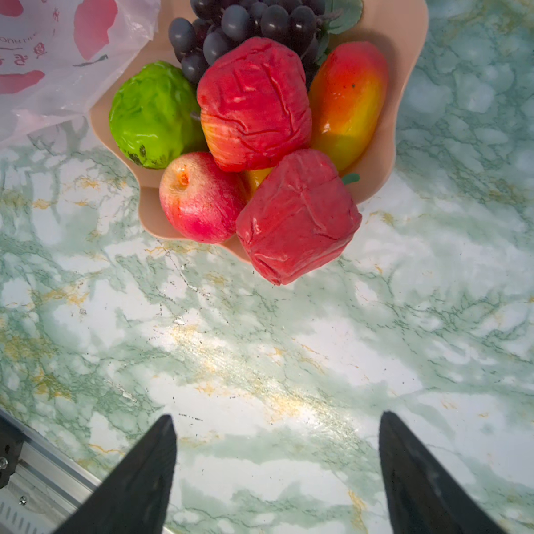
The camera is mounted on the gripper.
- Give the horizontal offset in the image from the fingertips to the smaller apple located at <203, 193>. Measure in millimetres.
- 45 mm to the left.
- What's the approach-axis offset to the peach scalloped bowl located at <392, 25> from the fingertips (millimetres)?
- Roughly 182 mm.
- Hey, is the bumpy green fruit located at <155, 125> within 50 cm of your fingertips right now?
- Yes.
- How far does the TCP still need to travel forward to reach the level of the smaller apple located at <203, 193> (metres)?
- Roughly 0.132 m.
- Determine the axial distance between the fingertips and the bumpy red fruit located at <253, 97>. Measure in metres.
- Roughly 0.116 m.
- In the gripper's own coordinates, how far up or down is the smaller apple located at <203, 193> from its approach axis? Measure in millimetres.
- 36 mm up.
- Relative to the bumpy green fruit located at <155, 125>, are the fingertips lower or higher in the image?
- Lower.
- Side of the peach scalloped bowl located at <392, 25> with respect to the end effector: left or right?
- Right.
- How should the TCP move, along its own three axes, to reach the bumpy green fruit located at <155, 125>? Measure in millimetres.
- 79 mm to the left, 73 mm up, 160 mm forward.
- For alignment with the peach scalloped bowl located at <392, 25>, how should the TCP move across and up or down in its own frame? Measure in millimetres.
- 81 mm to the right, 129 mm up.
